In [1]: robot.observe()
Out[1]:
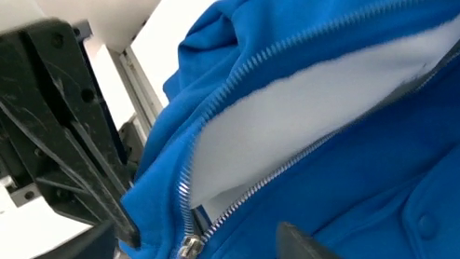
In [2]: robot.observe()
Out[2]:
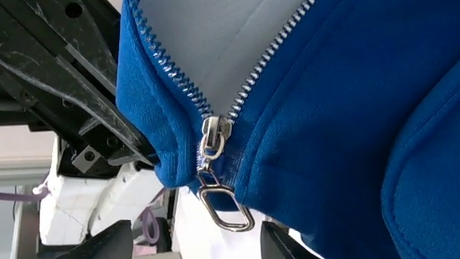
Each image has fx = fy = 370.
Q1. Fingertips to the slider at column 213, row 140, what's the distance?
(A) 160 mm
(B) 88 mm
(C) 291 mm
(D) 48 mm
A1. (D) 48 mm

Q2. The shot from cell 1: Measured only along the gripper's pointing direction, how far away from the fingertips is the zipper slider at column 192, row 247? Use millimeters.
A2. 11 mm

